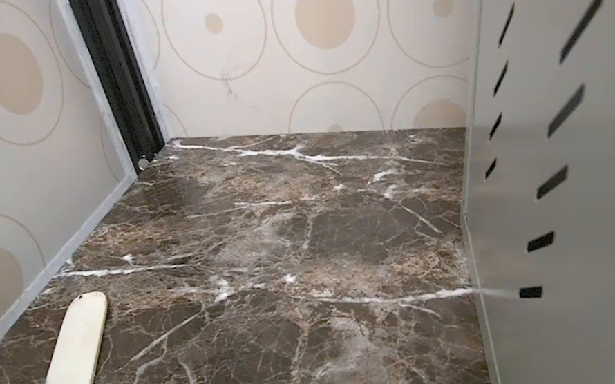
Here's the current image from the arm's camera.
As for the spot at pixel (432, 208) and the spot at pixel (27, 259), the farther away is the spot at pixel (27, 259).
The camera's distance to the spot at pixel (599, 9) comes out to 0.096 m.
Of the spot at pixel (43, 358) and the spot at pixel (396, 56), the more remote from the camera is the spot at pixel (396, 56).
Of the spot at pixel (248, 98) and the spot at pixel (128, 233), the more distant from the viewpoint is the spot at pixel (248, 98).
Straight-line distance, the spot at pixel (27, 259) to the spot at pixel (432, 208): 0.331 m.
